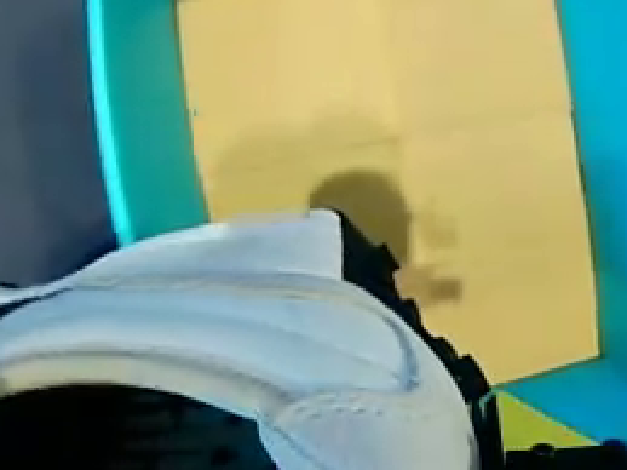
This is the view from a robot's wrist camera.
Question: What depth would a depth sensor at the camera report for pixel column 301, row 197?
Answer: around 365 millimeters

Question: Is pixel column 405, row 219 in excess of 200 millimeters from the lens? True or false?
Answer: true

Question: Give me the depth of pixel column 85, row 69.
Answer: around 360 millimeters

Question: i need the depth for pixel column 545, row 255
Answer: around 362 millimeters

Question: Please verify whether the lens is less than 500 millimeters from pixel column 39, row 197. True or false?
Answer: true

Question: Estimate how far from the lens pixel column 221, row 139 is.
Answer: around 359 millimeters

